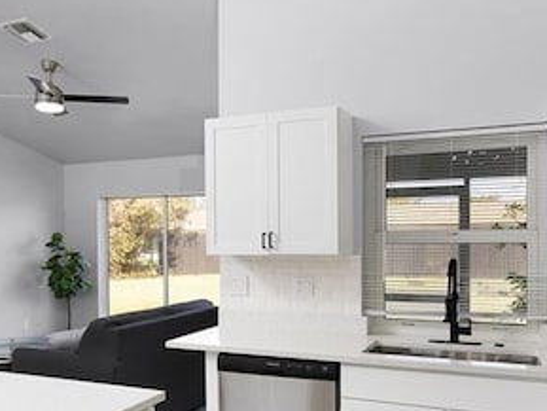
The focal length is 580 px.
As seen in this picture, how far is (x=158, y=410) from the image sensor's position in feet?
13.8

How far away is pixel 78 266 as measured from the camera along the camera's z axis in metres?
7.73

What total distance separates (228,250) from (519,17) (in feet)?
6.23

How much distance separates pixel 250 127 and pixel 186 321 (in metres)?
2.12

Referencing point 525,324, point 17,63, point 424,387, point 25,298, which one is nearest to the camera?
point 424,387

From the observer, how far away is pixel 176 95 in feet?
19.3

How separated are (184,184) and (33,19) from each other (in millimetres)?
3335

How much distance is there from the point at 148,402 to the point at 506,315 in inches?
82.9

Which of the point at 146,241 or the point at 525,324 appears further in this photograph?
the point at 146,241

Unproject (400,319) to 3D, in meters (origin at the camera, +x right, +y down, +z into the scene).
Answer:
(0.69, 0.64, 3.31)

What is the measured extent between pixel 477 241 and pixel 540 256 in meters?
0.30

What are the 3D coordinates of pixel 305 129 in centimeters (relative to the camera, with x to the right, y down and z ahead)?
(15, -39, 315)

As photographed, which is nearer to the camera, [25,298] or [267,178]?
[267,178]

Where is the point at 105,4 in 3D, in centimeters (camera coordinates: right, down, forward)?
(-125, -146, 430)

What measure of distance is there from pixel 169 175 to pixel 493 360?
5.44 meters

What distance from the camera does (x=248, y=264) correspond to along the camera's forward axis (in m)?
3.56

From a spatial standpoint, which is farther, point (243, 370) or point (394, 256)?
point (394, 256)

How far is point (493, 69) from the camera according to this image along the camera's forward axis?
3.26 metres

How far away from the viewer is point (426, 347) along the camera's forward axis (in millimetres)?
3073

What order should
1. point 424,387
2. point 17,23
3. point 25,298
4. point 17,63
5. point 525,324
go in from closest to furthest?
1. point 424,387
2. point 525,324
3. point 17,23
4. point 17,63
5. point 25,298

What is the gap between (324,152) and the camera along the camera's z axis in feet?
10.2

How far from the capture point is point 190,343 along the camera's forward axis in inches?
116

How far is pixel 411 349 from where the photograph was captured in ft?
9.99
